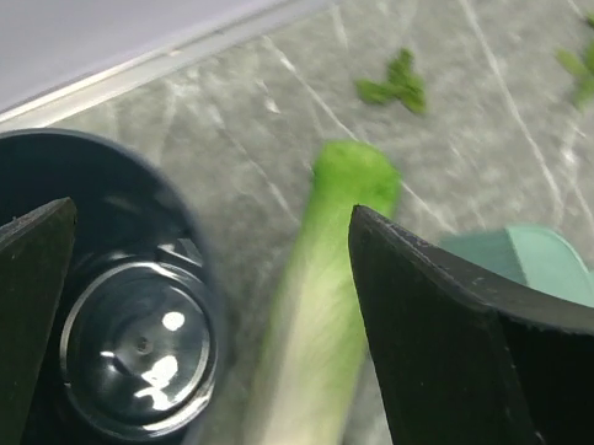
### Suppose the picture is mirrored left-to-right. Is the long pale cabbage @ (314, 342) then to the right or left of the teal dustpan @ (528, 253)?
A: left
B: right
B: right

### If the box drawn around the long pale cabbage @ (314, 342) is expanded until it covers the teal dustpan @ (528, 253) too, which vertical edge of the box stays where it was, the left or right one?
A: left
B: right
A: left

